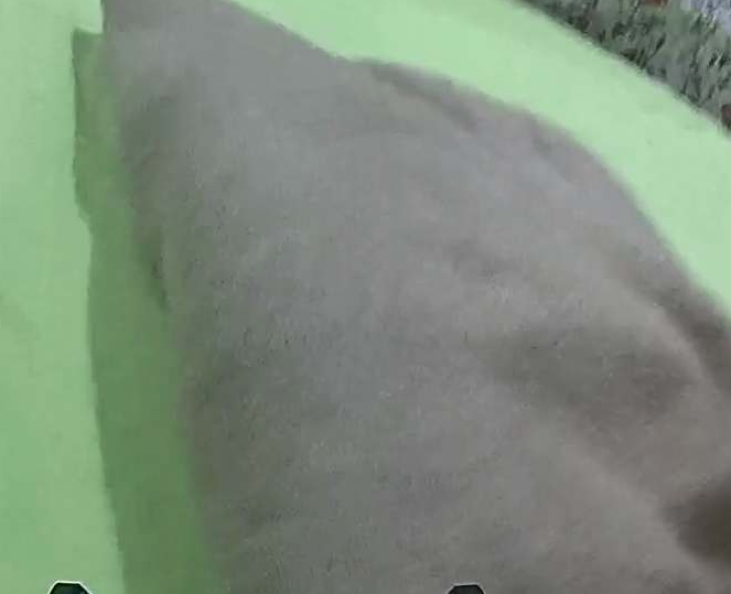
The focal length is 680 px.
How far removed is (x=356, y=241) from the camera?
19.3 cm

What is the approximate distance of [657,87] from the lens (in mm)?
610

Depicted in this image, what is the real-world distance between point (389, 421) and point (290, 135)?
0.102 m

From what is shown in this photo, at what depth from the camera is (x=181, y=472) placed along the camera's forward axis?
18.3 centimetres

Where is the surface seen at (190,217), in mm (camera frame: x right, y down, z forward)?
(-50, -24, 193)

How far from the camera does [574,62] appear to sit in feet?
1.762

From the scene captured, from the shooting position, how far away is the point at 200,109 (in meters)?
0.220

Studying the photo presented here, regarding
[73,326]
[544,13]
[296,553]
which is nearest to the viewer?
[296,553]

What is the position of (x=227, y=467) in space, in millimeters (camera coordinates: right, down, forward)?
(-32, 40, 156)

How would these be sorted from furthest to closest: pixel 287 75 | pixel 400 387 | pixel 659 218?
1. pixel 659 218
2. pixel 287 75
3. pixel 400 387

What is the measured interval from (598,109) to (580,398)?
0.373 meters

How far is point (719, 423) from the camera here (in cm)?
23.2

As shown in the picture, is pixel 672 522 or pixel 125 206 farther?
pixel 125 206

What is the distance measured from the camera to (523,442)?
18.3 cm

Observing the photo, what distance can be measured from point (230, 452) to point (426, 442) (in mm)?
48

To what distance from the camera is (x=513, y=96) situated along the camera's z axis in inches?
17.54

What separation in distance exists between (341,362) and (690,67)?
619 mm

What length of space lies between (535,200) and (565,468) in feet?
0.383

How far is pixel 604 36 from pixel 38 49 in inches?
19.98

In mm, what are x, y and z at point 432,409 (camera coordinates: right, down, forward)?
(17, 28, 173)

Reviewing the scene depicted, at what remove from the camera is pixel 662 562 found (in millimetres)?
186

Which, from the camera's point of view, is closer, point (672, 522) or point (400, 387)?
point (400, 387)
